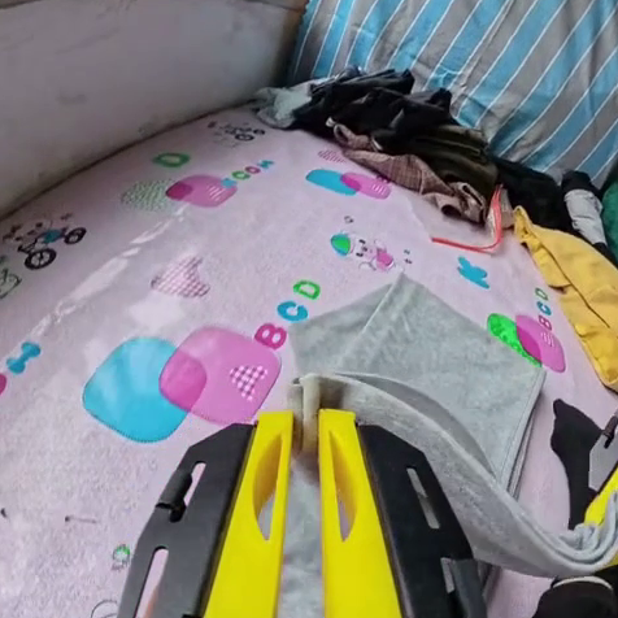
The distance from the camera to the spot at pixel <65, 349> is 47.2 centimeters.
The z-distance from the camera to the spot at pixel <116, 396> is 43.8 centimeters.
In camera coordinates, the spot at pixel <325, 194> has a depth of 98.2 centimeters.
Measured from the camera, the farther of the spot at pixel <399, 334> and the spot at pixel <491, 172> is the spot at pixel <491, 172>.
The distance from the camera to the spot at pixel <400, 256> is 84.4 centimeters.
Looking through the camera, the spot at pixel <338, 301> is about 67.1 centimeters away.
